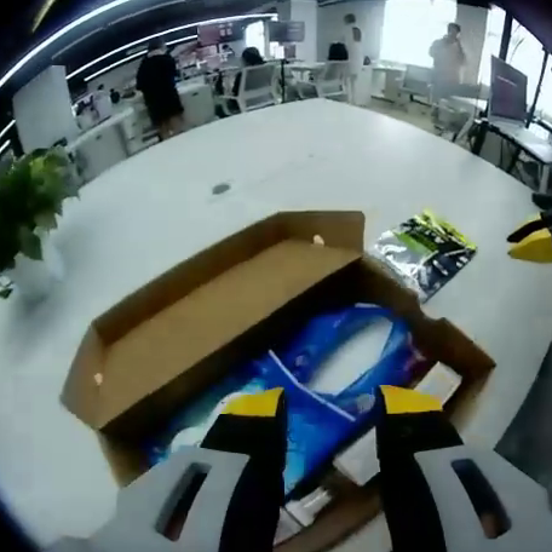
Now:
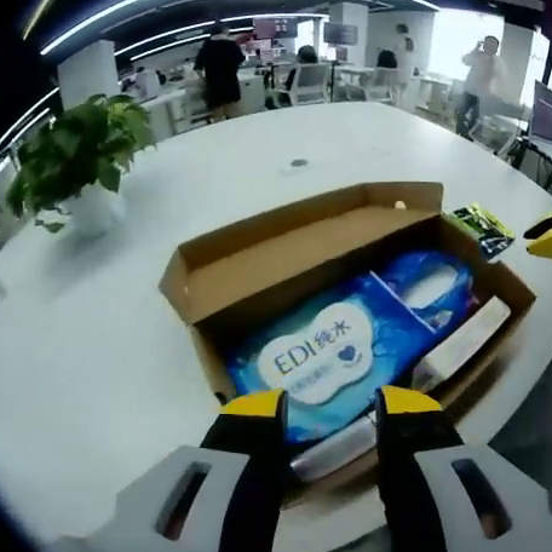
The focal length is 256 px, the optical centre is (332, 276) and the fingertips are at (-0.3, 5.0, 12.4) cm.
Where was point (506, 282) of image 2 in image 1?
[454, 344]
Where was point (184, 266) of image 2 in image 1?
[99, 344]
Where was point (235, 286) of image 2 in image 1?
[142, 375]
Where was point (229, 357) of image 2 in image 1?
[145, 448]
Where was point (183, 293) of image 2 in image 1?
[93, 386]
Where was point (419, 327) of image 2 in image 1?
[332, 417]
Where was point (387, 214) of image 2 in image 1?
[301, 258]
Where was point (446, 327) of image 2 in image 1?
[369, 413]
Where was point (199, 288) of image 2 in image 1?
[110, 375]
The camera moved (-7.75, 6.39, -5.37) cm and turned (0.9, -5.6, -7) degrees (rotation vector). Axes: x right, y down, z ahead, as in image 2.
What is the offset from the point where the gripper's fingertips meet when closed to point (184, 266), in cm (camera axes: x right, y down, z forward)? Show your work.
Match in image 1: (99, 344)
Lens distortion: too large to triangulate
Depth by eye ≈ 28.0 cm
Right of the camera ≈ -18.4 cm
Down from the camera ≈ -1.2 cm
From the fingertips = (right, down, depth) − fingertips = (-18.4, -1.2, 28.0) − (-0.3, 5.0, 12.4) = (-18.1, -6.2, 15.6) cm
Is that point where the fingertips would close? no
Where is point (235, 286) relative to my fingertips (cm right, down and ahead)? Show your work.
Match in image 1: (142, 375)
Lens distortion: too large to triangulate
Depth by eye ≈ 22.2 cm
Right of the camera ≈ -8.9 cm
Down from the camera ≈ 0.9 cm
From the fingertips = (right, down, depth) − fingertips = (-8.9, 0.9, 22.2) − (-0.3, 5.0, 12.4) = (-8.6, -4.1, 9.8) cm
Is that point where the fingertips would close? no
